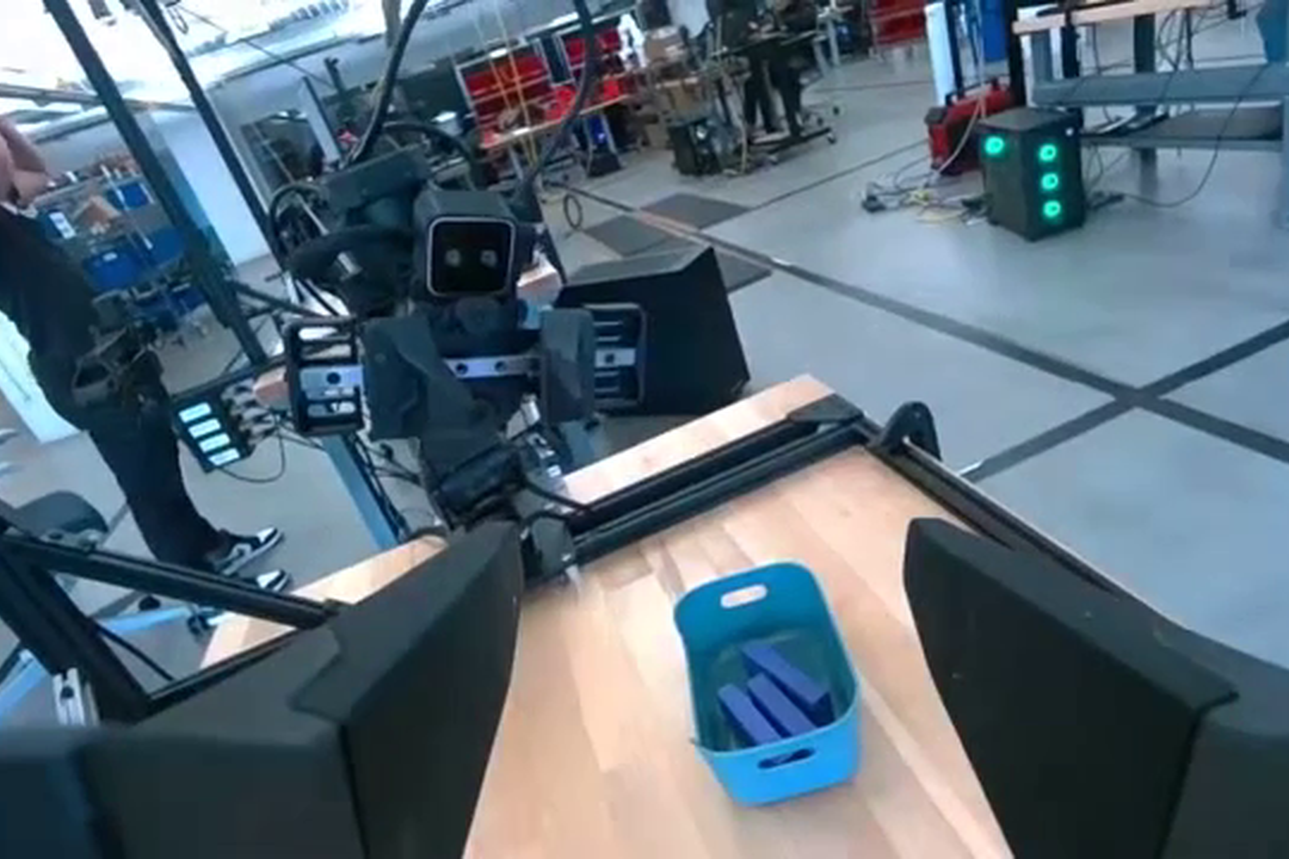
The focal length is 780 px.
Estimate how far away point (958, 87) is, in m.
4.706
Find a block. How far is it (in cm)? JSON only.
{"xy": [765, 659], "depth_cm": 52.8}
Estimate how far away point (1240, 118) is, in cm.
308.0
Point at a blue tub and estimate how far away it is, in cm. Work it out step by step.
Pixel: (765, 604)
Opposite edges: (692, 703), (847, 664)
Apparent span = √((847 − 692)² + (703 − 664)²) = 160 px
Physical span ≈ 10.8 cm
Distance = focal length × physical span ÷ apparent span = 780 × 10.8 ÷ 160 = 52.6 cm
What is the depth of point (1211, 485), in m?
1.767
